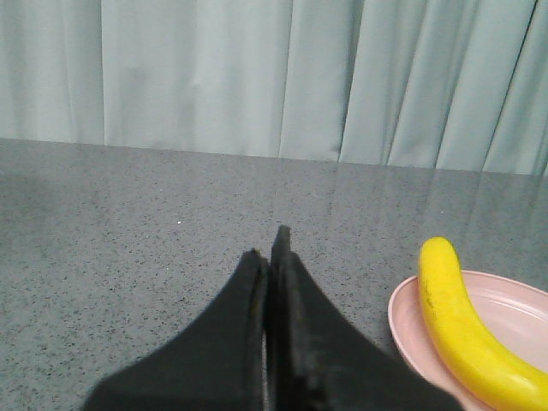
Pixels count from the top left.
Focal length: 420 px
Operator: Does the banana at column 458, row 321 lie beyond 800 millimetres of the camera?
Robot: no
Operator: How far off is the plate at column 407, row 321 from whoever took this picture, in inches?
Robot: Depth: 14.5 inches.
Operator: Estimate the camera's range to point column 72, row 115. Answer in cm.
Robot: It's about 74.0 centimetres away.
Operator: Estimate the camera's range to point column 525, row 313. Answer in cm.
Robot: Estimated at 40.0 centimetres.
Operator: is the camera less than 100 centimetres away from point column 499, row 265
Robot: yes
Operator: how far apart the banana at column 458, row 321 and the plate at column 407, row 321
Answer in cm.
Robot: Roughly 5.1 centimetres.
